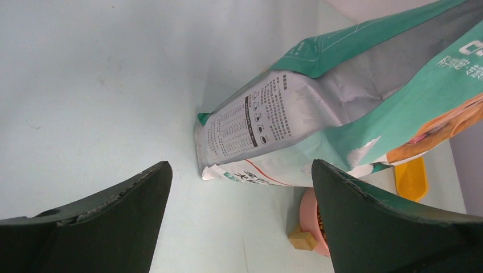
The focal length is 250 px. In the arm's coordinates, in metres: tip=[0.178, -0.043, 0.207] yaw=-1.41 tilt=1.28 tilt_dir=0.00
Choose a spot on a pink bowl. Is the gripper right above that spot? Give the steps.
Pink bowl: pixel (309, 223)
Going straight down, the gripper lands at: (169, 201)
Error right in the image ≈ 0.201 m
Error up in the image ≈ -0.025 m
Image right, in the arm's axes = (cos(yaw), sin(yaw)) = (cos(-1.41), sin(-1.41)) = (0.160, -0.987)
Image up, in the arm's axes = (-sin(yaw), cos(yaw)) = (0.987, 0.160)
Move = error right × image right + error up × image up = 0.201 × (0.160, -0.987) + (-0.025) × (0.987, 0.160) = (0.007, -0.202) m
Goal = tip + move = (0.178, -0.043) + (0.007, -0.202) = (0.185, -0.245) m
Length of the move = √(0.007² + (-0.202)²) = 0.202 m
Lined up (within 0.02 m)? 0.202 ≥ 0.02, so no
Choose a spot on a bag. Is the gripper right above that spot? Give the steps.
Bag: pixel (356, 92)
Going straight down, the gripper lands at: (169, 201)
Error right in the image ≈ 0.080 m
Error up in the image ≈ 0.059 m
Image right, in the arm's axes = (cos(yaw), sin(yaw)) = (cos(-1.41), sin(-1.41)) = (0.160, -0.987)
Image up, in the arm's axes = (-sin(yaw), cos(yaw)) = (0.987, 0.160)
Move = error right × image right + error up × image up = 0.080 × (0.160, -0.987) + 0.059 × (0.987, 0.160) = (0.071, -0.070) m
Goal = tip + move = (0.178, -0.043) + (0.071, -0.070) = (0.249, -0.113) m
Length of the move = √(0.071² + (-0.070)²) = 0.100 m
Lined up (within 0.02 m)? 0.100 ≥ 0.02, so no
